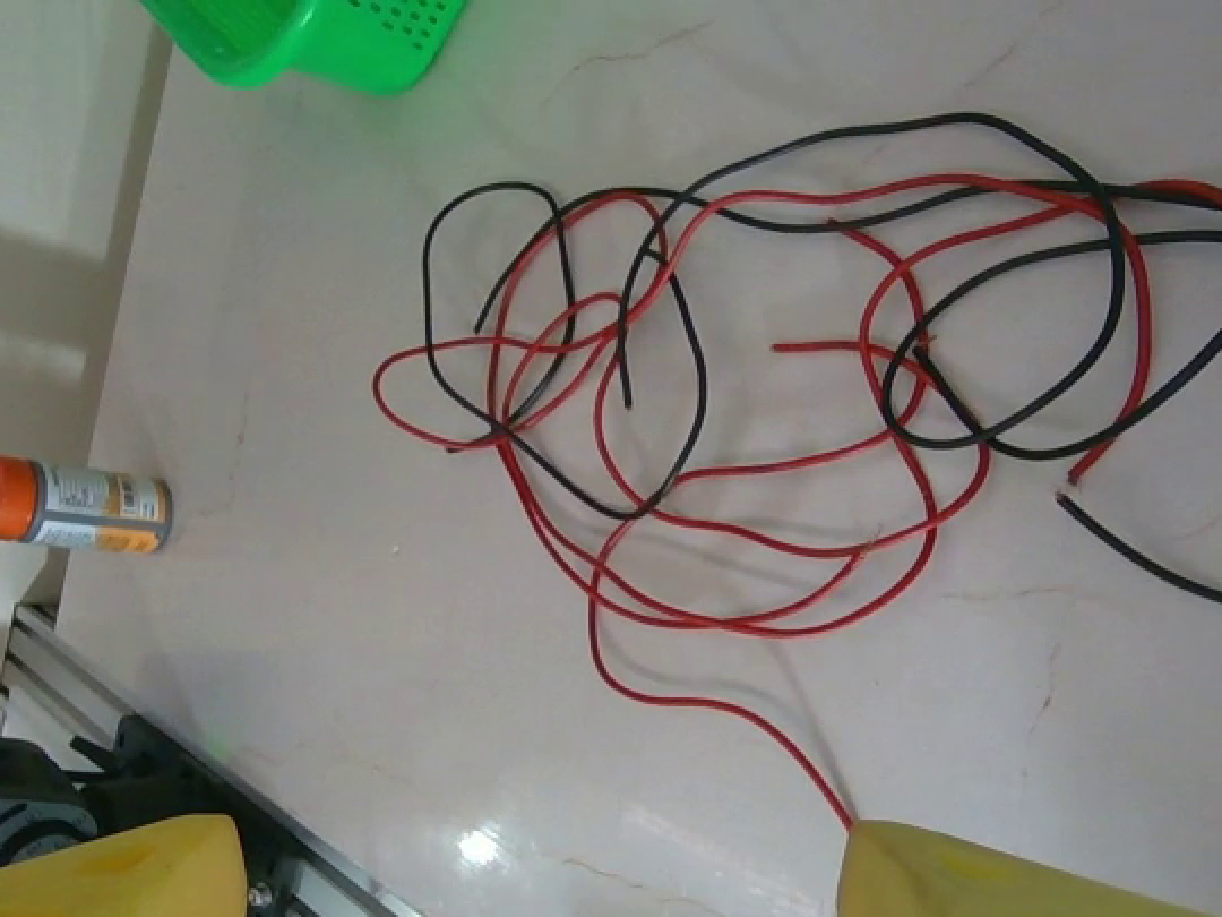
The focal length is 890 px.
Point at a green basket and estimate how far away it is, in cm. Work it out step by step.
Pixel: (376, 46)
Opposite edges: (179, 47), (440, 47)
Size in the image = 440 − 179 = 261 px
Real size ≈ 13.1 cm
Distance = focal length × real size ÷ size in the image = 890 × 13.1 ÷ 261 = 44.7 cm
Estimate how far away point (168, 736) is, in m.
0.582
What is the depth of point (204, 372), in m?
0.593
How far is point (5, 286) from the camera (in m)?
0.681
